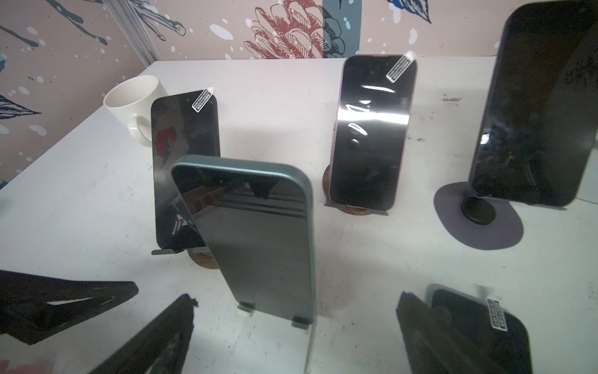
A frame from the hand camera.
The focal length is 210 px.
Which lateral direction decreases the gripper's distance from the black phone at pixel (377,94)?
Right.
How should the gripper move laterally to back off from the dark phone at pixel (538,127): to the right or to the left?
Left.
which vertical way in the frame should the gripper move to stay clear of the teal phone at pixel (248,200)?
Down.
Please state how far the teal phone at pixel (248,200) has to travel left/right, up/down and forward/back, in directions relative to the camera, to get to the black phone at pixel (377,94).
Right by 10 centimeters, up by 9 centimeters and forward by 11 centimeters.
